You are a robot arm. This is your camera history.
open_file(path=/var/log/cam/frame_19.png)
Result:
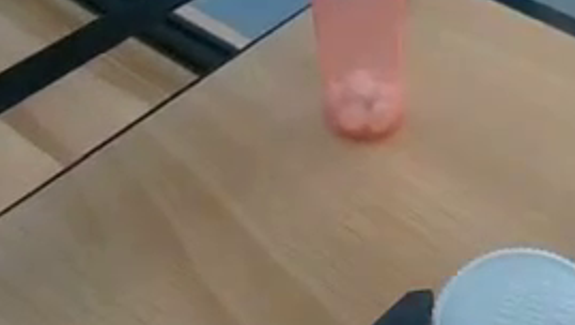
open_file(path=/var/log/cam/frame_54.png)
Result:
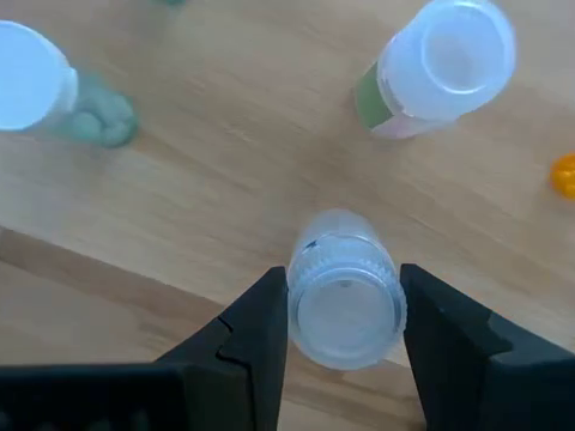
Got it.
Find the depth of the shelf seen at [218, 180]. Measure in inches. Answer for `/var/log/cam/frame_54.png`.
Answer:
6.4 in.
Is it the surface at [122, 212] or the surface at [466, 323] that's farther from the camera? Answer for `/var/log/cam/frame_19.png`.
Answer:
The surface at [122, 212].
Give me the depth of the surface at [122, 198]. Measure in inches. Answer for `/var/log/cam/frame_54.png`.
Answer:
6.3 in.
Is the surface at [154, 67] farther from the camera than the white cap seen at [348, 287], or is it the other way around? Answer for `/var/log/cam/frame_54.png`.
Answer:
The surface at [154, 67].
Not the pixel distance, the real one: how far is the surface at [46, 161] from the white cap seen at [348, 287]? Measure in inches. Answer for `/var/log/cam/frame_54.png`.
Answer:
5.3 in.
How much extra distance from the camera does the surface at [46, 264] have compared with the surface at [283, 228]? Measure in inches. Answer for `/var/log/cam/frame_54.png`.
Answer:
5.5 in.
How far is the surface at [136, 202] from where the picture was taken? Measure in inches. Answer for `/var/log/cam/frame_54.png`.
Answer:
6.3 in.
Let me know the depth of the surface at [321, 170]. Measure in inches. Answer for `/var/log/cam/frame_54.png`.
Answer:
6.4 in.
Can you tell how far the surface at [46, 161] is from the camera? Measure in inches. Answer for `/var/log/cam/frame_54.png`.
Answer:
6.2 in.
